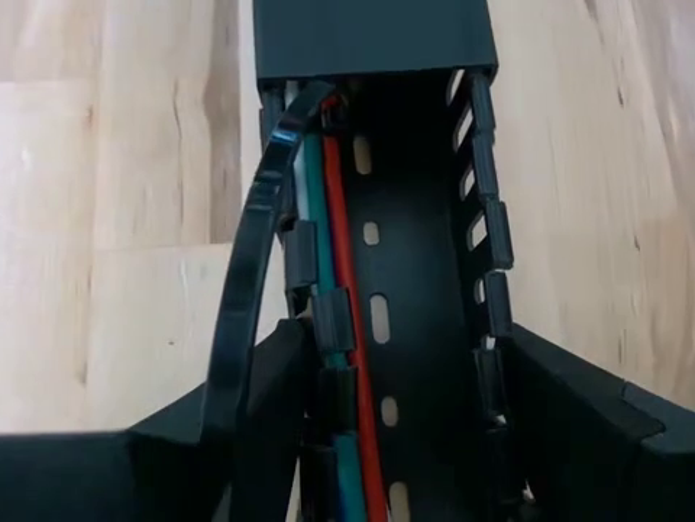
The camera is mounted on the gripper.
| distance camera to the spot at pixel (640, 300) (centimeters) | 13.0 |
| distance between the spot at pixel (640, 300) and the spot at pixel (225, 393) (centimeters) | 12.1 |
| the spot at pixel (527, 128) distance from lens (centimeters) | 14.4 |
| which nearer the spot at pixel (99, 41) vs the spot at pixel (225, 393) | spot at pixel (225, 393) |
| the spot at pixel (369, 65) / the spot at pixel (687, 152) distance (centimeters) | 11.1 |
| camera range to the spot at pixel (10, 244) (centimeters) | 13.5 |
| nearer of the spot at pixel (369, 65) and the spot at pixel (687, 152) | spot at pixel (369, 65) |
